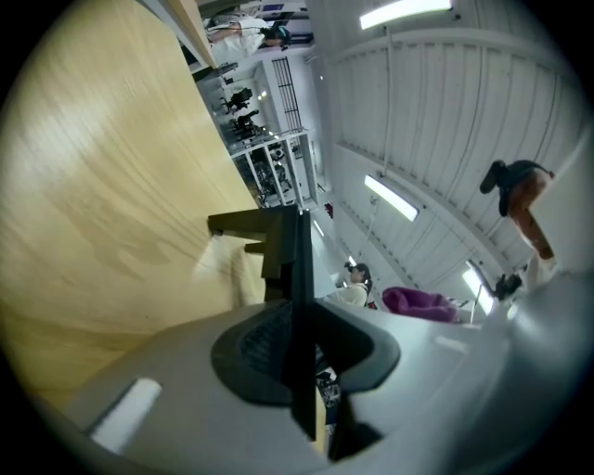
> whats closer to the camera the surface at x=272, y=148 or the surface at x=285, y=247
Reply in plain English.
the surface at x=285, y=247
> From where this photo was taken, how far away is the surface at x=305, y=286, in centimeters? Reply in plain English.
Maybe 10.5 centimeters.
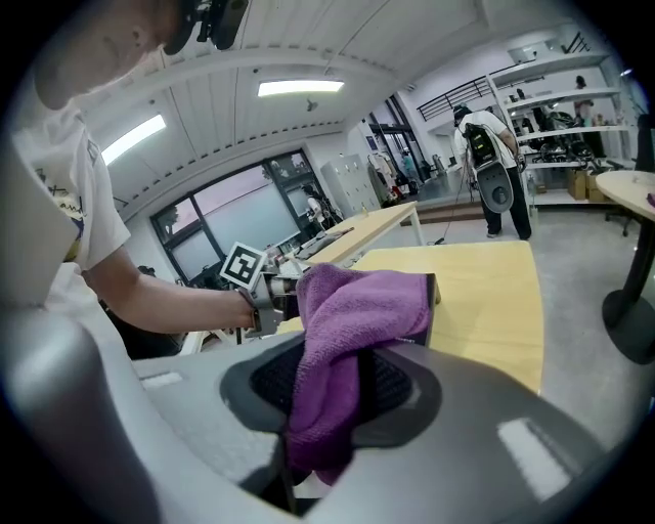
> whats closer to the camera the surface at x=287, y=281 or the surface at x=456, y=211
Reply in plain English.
the surface at x=287, y=281
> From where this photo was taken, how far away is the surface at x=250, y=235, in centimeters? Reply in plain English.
Maybe 289.7 centimeters.
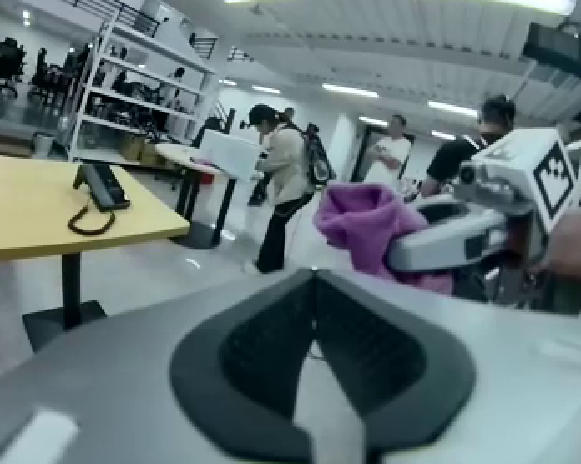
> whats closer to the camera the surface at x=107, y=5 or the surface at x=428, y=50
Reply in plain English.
the surface at x=428, y=50
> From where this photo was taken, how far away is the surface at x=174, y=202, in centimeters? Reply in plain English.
Maybe 300.2 centimeters.
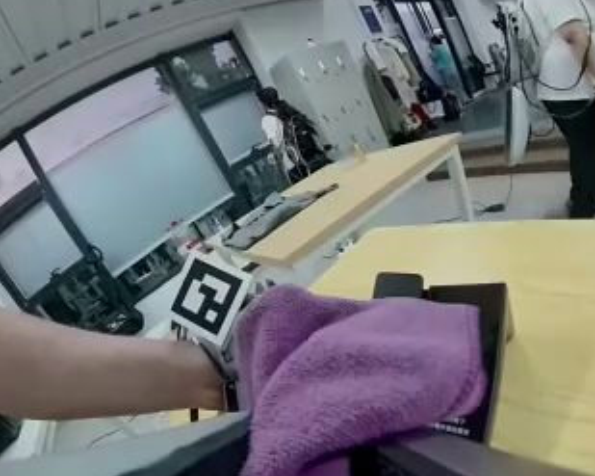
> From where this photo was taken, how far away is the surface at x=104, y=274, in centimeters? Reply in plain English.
Maybe 223.4 centimeters.
